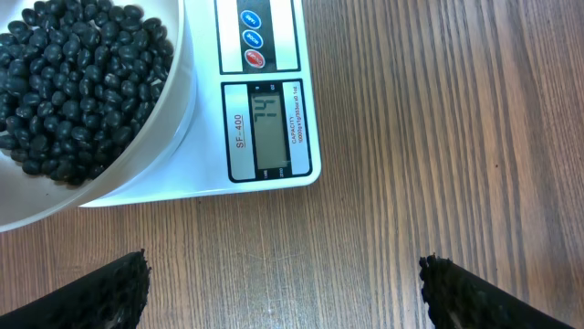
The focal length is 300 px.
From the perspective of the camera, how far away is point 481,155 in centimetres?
22.6

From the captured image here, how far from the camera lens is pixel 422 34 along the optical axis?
0.763 feet

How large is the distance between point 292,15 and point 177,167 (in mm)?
135

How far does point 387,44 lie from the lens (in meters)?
0.231

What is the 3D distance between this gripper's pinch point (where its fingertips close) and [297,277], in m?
0.126

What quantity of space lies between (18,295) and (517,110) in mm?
391

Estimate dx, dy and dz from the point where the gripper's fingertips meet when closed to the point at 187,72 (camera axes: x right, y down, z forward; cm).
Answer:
(-4.6, -7.5, 3.6)

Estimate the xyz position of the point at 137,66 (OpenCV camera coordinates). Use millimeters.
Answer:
(-89, -56, 167)

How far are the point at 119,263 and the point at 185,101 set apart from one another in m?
0.084

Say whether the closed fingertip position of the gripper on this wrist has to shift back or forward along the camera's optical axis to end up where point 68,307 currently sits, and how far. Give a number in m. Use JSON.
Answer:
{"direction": "back", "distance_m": 0.032}

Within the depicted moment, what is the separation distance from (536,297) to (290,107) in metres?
0.229

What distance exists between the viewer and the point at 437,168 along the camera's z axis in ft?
0.734

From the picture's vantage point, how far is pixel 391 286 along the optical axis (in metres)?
0.215

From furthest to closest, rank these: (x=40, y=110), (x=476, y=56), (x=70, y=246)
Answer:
(x=476, y=56), (x=70, y=246), (x=40, y=110)

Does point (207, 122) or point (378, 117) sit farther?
point (378, 117)

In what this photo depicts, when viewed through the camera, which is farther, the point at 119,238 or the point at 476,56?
the point at 476,56

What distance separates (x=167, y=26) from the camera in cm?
18.0

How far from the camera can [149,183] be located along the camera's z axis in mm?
192

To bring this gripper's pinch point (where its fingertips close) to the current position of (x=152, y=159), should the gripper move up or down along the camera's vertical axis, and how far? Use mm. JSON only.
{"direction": "up", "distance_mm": 37}

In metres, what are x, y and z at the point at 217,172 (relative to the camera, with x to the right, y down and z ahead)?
(-0.050, 0.004, 0.195)

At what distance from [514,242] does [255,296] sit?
0.648 ft

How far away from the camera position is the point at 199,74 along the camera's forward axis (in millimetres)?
199

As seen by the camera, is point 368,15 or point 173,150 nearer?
point 173,150

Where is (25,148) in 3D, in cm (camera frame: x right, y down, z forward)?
(-15.4, -1.0, 16.8)

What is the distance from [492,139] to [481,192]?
0.139 ft

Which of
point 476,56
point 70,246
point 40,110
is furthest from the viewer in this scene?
point 476,56

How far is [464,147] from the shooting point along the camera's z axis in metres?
0.226
